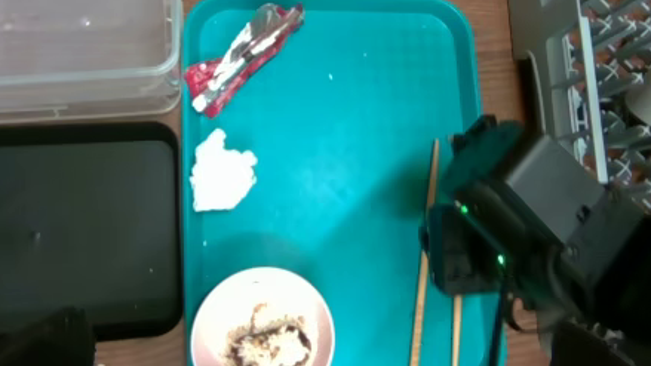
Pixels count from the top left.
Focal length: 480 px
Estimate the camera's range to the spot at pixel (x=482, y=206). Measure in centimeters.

25.5 centimeters

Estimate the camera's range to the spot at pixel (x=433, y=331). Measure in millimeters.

483 millimeters

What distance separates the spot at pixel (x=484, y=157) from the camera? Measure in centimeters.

26.0 centimeters

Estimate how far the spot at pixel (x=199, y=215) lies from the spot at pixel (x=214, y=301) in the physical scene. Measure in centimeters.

8.5 centimeters

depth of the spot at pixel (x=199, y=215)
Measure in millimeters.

456 millimeters

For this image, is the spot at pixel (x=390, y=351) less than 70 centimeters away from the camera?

yes

